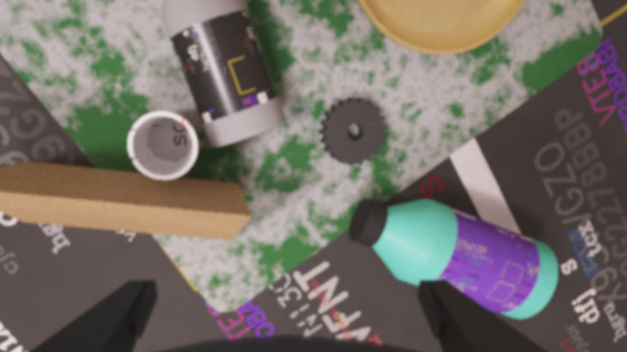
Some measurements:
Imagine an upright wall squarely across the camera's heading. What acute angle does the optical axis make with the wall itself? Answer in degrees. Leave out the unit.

15

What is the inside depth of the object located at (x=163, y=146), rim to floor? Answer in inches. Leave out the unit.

2.1

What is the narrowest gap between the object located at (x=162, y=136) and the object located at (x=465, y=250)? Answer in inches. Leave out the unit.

4.5

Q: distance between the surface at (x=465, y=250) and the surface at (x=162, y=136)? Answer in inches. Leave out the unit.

8.1

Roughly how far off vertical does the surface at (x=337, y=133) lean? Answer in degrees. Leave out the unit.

90

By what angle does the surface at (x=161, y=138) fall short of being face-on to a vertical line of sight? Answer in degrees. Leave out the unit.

0

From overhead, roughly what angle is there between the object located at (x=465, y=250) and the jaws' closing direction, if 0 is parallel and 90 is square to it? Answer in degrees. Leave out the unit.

21

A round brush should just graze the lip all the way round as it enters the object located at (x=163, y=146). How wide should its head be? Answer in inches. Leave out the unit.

1.3

